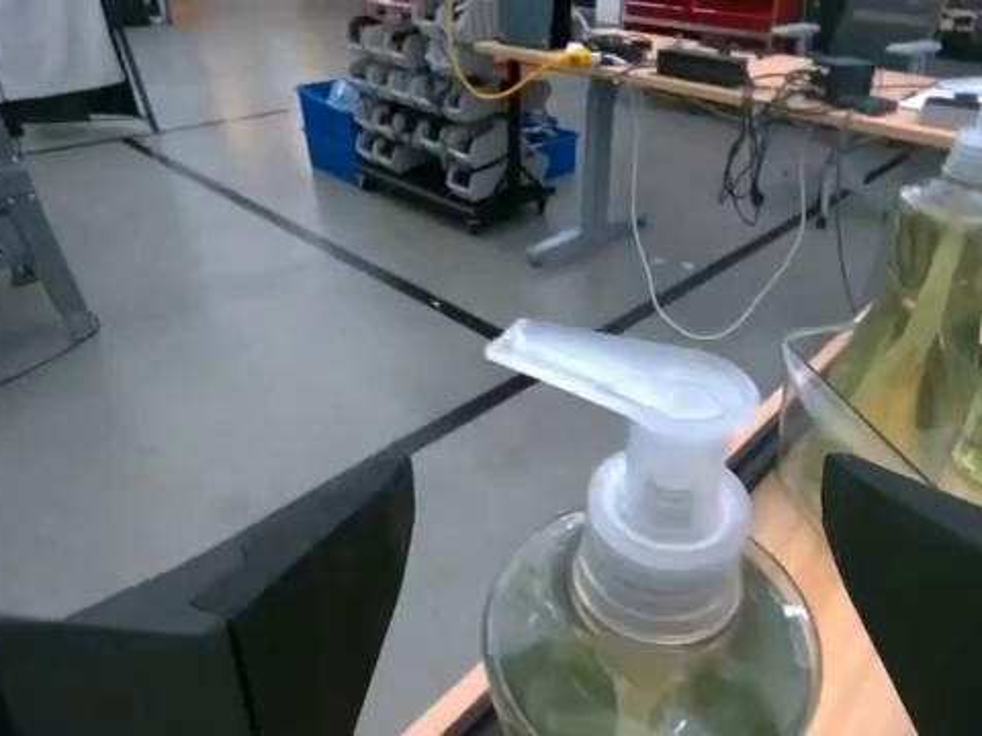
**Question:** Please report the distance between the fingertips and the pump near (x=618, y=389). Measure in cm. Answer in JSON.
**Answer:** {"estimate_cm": 2.1}

